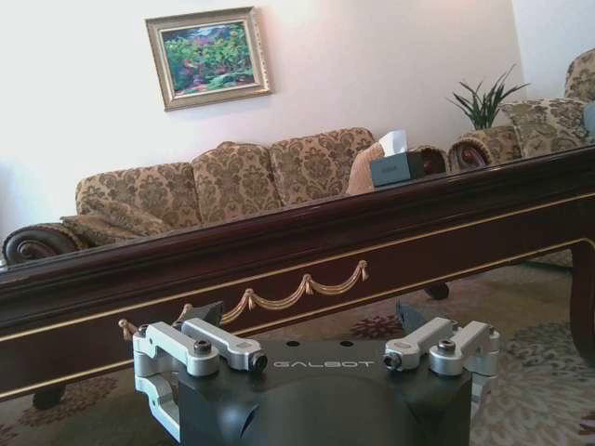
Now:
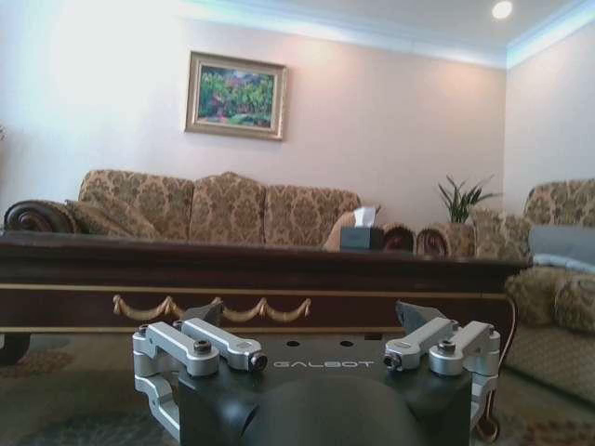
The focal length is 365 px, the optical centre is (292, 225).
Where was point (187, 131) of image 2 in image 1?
[168, 110]
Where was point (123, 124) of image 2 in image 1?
[99, 122]
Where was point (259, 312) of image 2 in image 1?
[306, 291]
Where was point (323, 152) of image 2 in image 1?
[319, 93]
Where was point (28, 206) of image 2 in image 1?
[22, 235]
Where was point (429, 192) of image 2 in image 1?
[443, 106]
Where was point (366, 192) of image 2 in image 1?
[375, 124]
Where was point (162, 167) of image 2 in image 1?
[154, 156]
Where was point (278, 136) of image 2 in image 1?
[265, 88]
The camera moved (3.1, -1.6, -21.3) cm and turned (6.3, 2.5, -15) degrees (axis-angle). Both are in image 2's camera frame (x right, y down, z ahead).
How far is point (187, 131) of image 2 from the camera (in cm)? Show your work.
In image 1: (168, 110)
Lens distortion: small
With the camera's turn undone = (168, 110) rotated by (-6.3, -2.5, 15) degrees = (183, 122)
Shift in y = 122 - 131 = -9 px, too small to triangulate
Depth ≈ 286.6 cm
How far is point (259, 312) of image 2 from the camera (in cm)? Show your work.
In image 1: (306, 291)
Lens distortion: small
With the camera's turn undone = (306, 291) rotated by (-6.3, -2.5, 15) degrees = (267, 332)
Shift in y = 332 - 312 = 20 px
Pixels from centre = 332 - 225 = 107 px
Depth = (focal length * move down - pixels from centre * move ahead) / shift = (365 * (-1.6) - 107 * (-21.3)) / 20 = (-584 - (-2279.1)) / 20 = 1695.1 / 20 = 84.8 cm
